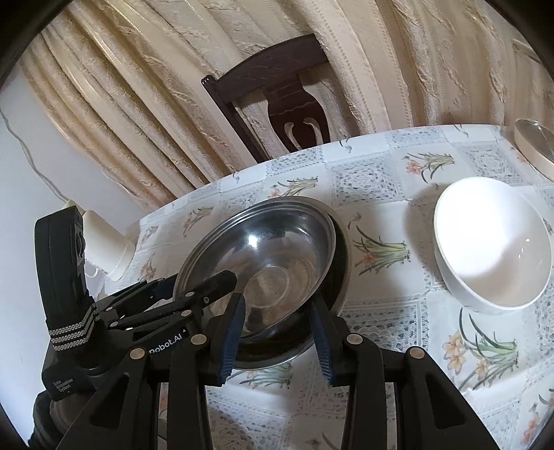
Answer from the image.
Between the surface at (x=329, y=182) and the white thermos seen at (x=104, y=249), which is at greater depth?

white thermos seen at (x=104, y=249)

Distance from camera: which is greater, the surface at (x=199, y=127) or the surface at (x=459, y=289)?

surface at (x=199, y=127)

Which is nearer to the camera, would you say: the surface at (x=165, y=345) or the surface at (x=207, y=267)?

surface at (x=165, y=345)

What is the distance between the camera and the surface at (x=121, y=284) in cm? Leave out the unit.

42.1

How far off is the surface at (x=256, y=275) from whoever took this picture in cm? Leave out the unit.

21.1

